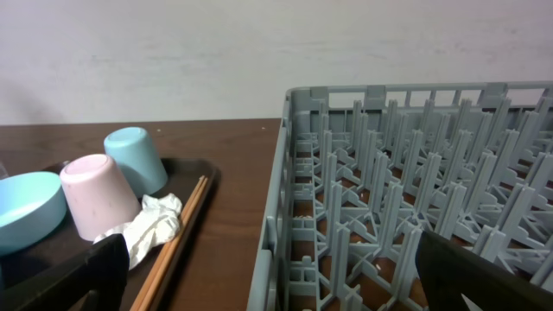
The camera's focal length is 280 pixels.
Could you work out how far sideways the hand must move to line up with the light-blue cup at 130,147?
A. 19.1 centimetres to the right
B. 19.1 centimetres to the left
B. 19.1 centimetres to the left
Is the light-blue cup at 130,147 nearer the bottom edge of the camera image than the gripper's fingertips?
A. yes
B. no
B. no
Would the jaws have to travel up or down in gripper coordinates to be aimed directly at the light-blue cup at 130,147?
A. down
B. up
A. down
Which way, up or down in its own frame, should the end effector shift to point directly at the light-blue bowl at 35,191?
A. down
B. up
A. down
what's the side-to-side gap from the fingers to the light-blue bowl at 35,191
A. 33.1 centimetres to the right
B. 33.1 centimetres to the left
B. 33.1 centimetres to the left
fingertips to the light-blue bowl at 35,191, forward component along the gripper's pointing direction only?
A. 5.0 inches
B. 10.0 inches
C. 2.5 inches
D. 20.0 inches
B. 10.0 inches
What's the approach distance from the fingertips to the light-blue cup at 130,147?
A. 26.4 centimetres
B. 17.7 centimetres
A. 26.4 centimetres
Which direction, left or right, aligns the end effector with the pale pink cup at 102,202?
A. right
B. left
B. left
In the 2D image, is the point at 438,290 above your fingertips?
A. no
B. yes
A. no
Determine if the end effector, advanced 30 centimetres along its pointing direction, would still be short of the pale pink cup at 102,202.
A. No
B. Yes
A. No
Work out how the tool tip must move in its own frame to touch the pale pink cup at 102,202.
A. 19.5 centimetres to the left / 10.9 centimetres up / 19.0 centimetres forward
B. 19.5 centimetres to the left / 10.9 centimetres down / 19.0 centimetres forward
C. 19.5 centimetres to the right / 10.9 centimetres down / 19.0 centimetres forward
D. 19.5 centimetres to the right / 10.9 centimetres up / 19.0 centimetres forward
B. 19.5 centimetres to the left / 10.9 centimetres down / 19.0 centimetres forward
